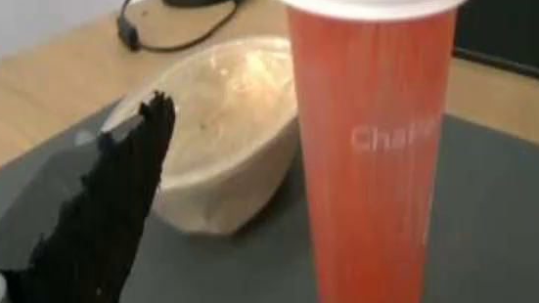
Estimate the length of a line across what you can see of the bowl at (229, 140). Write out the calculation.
True size ≈ 13.2 cm
Opposite edges: (180, 61), (267, 201)
Size in pixels = √((267 - 180)² + (201 - 61)²) = 165 px
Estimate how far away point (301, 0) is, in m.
0.17
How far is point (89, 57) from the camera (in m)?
0.62
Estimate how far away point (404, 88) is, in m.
0.17
